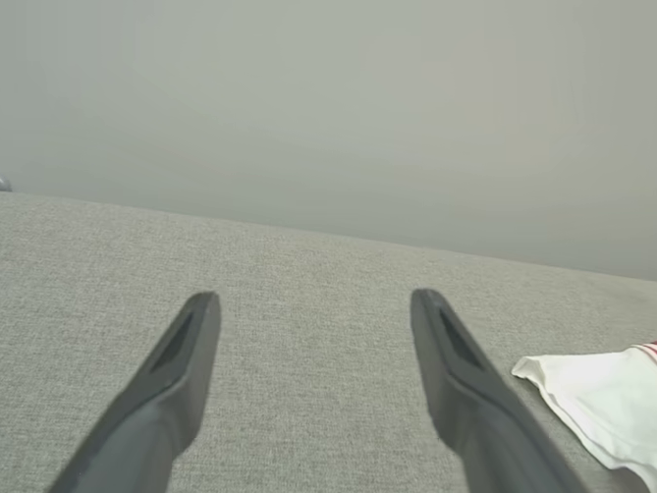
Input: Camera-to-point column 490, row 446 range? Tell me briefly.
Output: Along the camera's viewing axis, point column 490, row 446 is 7.3 centimetres out.
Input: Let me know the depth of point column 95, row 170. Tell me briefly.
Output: Measured from the camera, point column 95, row 170 is 56.6 centimetres away.
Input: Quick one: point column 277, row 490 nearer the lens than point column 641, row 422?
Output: Yes.
